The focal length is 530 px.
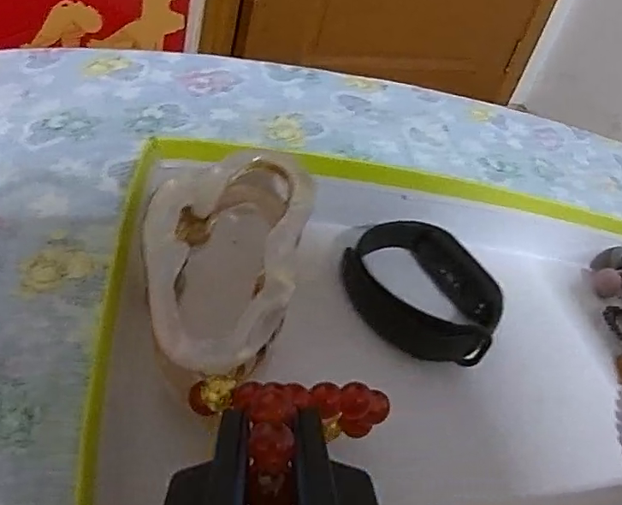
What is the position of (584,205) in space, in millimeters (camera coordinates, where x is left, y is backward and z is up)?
(-180, -312, 33)

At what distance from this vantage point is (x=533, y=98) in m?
1.414

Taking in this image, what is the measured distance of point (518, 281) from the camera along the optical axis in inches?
9.24

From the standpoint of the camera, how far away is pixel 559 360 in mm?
207

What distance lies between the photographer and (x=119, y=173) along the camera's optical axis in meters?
0.220

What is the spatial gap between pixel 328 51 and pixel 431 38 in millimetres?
272

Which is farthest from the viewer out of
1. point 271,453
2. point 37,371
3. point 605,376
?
point 605,376

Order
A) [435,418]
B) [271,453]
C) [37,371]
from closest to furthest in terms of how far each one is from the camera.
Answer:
1. [271,453]
2. [37,371]
3. [435,418]

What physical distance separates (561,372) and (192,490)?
0.173 m

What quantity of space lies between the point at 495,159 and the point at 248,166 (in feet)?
0.636

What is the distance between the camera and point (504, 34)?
119.2 centimetres

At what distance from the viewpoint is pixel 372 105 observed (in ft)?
1.036

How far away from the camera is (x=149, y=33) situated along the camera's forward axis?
659mm

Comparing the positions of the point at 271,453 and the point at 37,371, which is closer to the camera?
the point at 271,453

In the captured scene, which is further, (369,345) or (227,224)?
(369,345)

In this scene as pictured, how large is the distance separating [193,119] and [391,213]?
0.371ft

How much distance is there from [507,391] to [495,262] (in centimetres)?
7.1

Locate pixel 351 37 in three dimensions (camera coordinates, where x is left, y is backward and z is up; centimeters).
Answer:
(-8.6, -99.0, 43.1)

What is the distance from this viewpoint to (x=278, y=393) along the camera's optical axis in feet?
0.409

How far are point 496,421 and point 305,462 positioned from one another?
111mm

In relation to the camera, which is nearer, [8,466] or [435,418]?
[8,466]

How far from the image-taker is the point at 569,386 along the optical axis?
0.199 meters

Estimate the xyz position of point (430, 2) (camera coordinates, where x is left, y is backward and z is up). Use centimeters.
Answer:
(-26.1, -101.2, 53.3)
